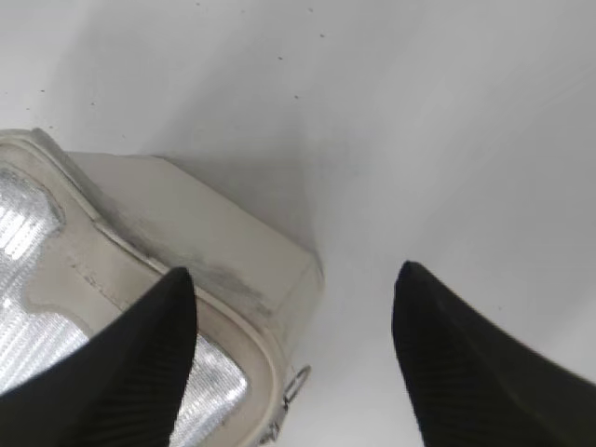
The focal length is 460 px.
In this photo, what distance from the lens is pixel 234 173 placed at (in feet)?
1.060

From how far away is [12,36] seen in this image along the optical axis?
0.341m

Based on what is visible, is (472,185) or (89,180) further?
(472,185)

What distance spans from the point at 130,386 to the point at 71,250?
0.441ft

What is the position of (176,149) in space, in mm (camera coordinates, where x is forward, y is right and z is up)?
(328, -89, 41)

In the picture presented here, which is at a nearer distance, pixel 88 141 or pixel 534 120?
pixel 534 120

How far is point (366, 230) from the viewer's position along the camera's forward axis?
301mm

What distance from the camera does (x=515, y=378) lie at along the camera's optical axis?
70mm

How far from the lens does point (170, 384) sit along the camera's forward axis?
100 millimetres

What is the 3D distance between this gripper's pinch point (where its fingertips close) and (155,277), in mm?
88

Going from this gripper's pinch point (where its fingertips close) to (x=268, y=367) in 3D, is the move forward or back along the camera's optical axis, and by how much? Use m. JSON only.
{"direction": "forward", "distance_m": 0.055}

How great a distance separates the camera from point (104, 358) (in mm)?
78

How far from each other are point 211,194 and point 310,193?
0.223 feet

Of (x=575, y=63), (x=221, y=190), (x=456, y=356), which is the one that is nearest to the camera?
(x=456, y=356)

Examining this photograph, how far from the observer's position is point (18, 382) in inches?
7.99

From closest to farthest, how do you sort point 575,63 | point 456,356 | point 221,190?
point 456,356 < point 575,63 < point 221,190

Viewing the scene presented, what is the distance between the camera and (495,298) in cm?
29.1

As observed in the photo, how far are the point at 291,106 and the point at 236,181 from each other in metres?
0.065

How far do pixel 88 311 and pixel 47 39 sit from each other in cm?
24.1

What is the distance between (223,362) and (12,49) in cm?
30.5

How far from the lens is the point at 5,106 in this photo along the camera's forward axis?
0.350 m

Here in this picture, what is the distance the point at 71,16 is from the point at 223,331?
278mm

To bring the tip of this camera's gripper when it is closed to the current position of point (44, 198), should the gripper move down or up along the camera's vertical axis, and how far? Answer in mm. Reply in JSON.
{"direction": "up", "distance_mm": 29}

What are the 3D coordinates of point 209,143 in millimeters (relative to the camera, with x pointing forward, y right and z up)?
(325, -64, 45)

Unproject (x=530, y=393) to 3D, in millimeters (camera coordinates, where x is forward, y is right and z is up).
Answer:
(66, 33, -27)

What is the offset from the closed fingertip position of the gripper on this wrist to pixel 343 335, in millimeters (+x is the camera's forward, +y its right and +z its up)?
(191, 31, -63)

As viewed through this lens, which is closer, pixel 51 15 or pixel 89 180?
pixel 89 180
